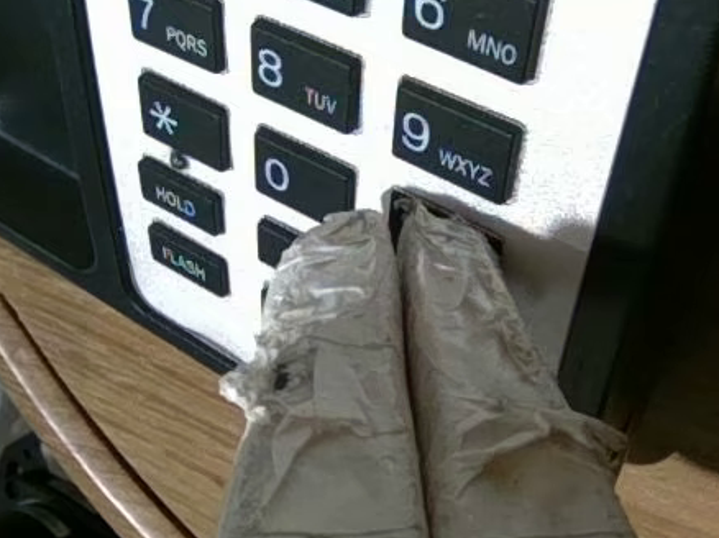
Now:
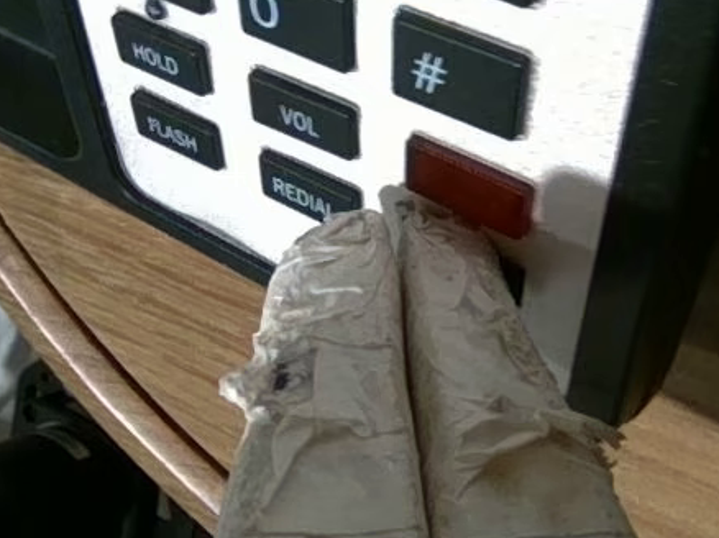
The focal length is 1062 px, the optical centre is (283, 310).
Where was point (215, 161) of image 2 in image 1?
[221, 288]
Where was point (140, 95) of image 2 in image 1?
[171, 228]
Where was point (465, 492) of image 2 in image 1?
on the gripper
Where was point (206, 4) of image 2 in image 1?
[238, 158]
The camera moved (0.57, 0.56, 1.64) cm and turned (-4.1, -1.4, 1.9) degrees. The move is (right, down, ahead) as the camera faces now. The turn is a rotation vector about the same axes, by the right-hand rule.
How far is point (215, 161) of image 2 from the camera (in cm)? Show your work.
Match in image 1: (221, 288)
Lens distortion: small
Corrected for the turn = (221, 288) rotated by (4.1, 1.4, -1.9) degrees = (245, 213)
Shift in y = 213 - 161 = 52 px
Pixels from centre = 213 - 310 = -97 px
Depth = (focal length * move down - pixels from centre * move ahead) / shift = (1062 * 0.56 - (-97) * 1.64) / 52 = (594.72 - (-159.08)) / 52 = 753.8 / 52 = 14.5 cm
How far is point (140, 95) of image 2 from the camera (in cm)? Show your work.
Match in image 1: (171, 228)
Lens distortion: small
Corrected for the turn = (171, 228) rotated by (4.1, 1.4, -1.9) degrees = (192, 155)
Shift in y = 155 - 95 = 60 px
Pixels from centre = 155 - 310 = -155 px
Depth = (focal length * move down - pixels from centre * move ahead) / shift = (1062 * 0.56 - (-155) * 1.64) / 60 = (594.72 - (-254.2)) / 60 = 848.92 / 60 = 14.1 cm
